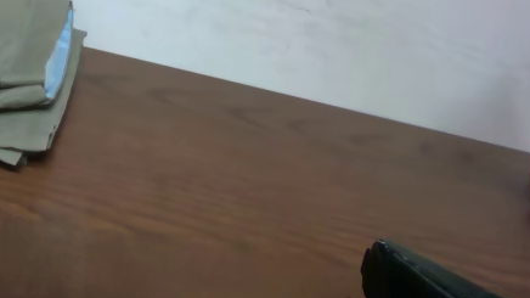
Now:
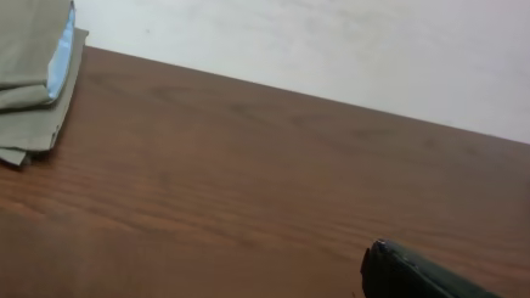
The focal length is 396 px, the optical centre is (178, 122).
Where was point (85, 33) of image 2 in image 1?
[83, 34]
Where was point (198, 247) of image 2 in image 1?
[195, 250]
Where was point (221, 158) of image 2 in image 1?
[218, 161]
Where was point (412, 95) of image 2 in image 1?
[408, 101]
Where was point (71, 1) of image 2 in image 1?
[69, 2]
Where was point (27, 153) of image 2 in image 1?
[23, 154]
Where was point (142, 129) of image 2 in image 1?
[140, 131]
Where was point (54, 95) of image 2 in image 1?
[51, 95]
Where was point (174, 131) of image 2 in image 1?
[171, 134]
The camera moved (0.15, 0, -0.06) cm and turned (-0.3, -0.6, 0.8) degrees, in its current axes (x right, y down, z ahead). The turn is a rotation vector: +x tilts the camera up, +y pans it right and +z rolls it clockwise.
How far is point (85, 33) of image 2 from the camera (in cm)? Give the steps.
In image 1: (83, 34)
Lens distortion: small
Without the rotation = (83, 34) rotated by (0.3, 0.6, -0.8) degrees = (86, 33)
Shift in x = 86 - 85 = 1 px, too small to triangulate
Estimated depth ≈ 53.0 cm
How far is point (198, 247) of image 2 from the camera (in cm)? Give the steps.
In image 1: (195, 250)
Lens distortion: small
Without the rotation = (195, 250) rotated by (0.3, 0.6, -0.8) degrees = (201, 248)
Shift in x = 201 - 198 = 3 px, too small to triangulate
Estimated depth ≈ 32.4 cm
